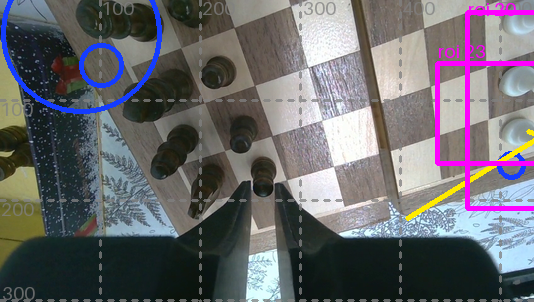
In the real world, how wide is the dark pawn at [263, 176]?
0.013 m
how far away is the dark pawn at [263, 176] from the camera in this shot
0.151 m
